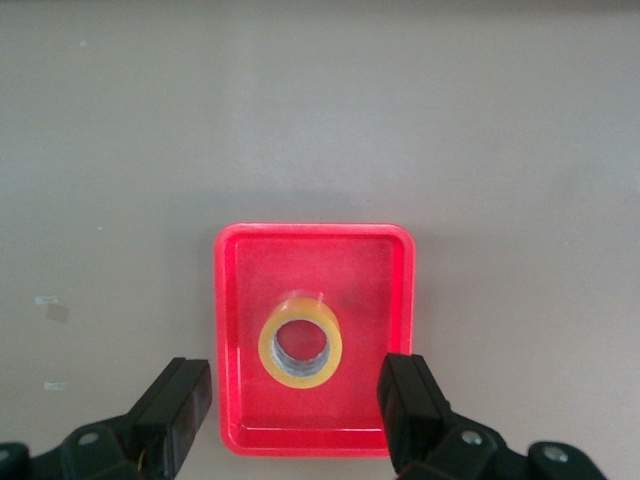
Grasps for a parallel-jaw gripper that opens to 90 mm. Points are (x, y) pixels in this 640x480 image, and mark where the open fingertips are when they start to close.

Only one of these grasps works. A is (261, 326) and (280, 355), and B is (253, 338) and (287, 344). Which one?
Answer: B

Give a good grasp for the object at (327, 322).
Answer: [[255, 332], [285, 337]]

